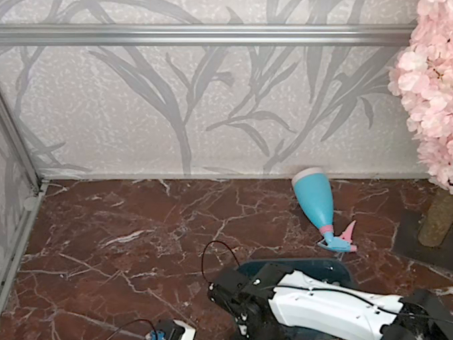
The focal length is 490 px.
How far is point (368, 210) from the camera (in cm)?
117.1
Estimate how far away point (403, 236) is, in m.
1.12
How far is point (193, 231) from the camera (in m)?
1.13
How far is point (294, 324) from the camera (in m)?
0.67
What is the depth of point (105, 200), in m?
1.19
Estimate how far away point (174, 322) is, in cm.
66.4
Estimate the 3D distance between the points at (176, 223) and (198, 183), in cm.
13.4
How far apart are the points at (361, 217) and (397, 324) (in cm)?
62.0
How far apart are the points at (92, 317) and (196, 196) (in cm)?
37.8
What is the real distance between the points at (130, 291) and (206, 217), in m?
0.25
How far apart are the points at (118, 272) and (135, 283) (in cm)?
5.0
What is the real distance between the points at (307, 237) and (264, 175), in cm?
23.8
